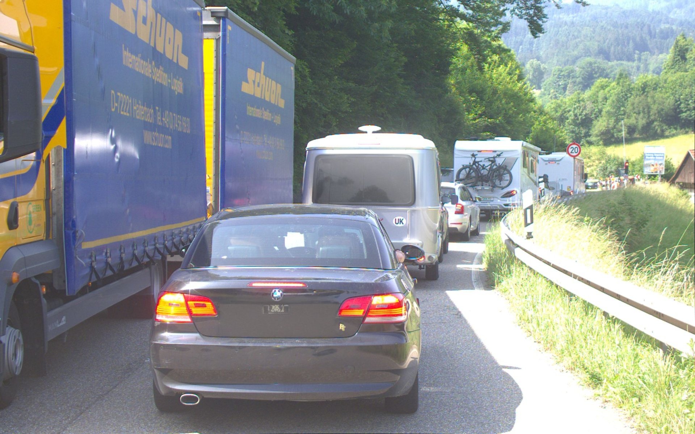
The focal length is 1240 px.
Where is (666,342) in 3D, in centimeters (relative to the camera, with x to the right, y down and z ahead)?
(221, 89, 851)

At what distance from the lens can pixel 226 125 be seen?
18.3 m

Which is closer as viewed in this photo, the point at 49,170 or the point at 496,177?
the point at 49,170

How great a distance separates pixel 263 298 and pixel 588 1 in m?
68.6

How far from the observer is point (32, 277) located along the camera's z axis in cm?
836

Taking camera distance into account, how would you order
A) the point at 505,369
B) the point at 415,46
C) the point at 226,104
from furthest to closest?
the point at 415,46 → the point at 226,104 → the point at 505,369

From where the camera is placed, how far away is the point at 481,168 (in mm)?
40777

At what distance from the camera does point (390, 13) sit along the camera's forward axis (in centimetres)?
4898

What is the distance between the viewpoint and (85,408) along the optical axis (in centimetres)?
860

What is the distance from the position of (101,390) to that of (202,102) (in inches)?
285

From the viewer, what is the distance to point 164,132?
1300cm

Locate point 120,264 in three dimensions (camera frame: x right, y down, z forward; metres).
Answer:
(-1.95, 0.45, 10.77)

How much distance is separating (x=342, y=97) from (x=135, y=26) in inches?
1325

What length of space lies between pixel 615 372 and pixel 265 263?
3.03 meters

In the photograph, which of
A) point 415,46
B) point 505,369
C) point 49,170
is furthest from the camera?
point 415,46

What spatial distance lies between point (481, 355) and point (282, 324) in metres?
4.12

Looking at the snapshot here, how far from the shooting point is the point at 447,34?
2403 inches

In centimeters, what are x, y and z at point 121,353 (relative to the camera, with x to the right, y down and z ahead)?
(-201, 126, 1112)

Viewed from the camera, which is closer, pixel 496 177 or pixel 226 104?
pixel 226 104

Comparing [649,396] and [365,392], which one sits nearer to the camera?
[365,392]

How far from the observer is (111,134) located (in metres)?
10.5

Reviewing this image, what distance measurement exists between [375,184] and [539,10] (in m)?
59.3

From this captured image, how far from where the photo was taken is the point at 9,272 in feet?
26.6
